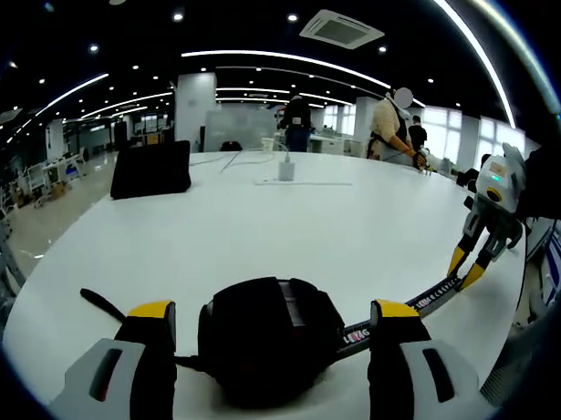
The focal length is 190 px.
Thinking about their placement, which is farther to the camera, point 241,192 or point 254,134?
point 254,134

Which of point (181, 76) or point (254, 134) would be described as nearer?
point (254, 134)

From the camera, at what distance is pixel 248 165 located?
715 mm

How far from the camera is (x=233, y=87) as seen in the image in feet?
16.359

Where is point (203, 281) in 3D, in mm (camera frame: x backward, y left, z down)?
(-191, 84, 79)

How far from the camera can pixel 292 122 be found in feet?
8.670

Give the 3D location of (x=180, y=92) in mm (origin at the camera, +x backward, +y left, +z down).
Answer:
(-3540, 2384, -2832)

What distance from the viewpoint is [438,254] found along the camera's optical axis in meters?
0.254

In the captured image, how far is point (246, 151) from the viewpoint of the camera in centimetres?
104.9

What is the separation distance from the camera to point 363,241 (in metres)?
0.289

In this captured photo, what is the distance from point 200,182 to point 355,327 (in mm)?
498

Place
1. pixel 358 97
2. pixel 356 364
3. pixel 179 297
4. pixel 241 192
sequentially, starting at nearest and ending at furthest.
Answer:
pixel 356 364, pixel 179 297, pixel 241 192, pixel 358 97

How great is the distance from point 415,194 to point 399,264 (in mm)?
482

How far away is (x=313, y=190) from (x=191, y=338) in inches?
17.14

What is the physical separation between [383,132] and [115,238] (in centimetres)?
161.9

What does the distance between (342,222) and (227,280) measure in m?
0.232

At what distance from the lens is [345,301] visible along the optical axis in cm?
18.1

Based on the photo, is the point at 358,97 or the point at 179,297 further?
the point at 358,97

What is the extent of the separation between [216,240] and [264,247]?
0.232 feet

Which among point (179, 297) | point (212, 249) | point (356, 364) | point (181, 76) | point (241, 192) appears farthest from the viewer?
point (181, 76)

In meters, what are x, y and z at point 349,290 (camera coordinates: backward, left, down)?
(-0.195, -0.079, 0.090)

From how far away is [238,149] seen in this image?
3.641 ft

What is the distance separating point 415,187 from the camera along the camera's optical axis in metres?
0.678
